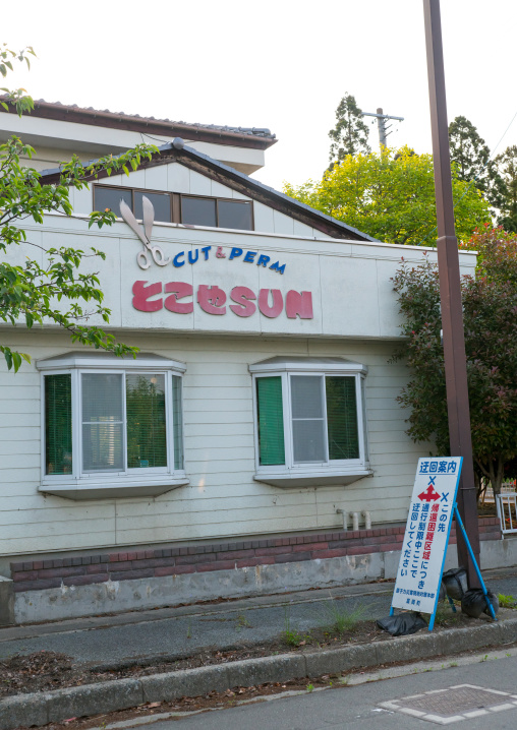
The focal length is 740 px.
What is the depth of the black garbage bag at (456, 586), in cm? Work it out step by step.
Edge pixels: (458, 567), (458, 600)
Real span ≈ 34.7 cm
Span in the image = 600 - 567 = 33 px
Depth = focal length × real span / span in the image = 740 × 34.7 / 33 = 778.1 cm
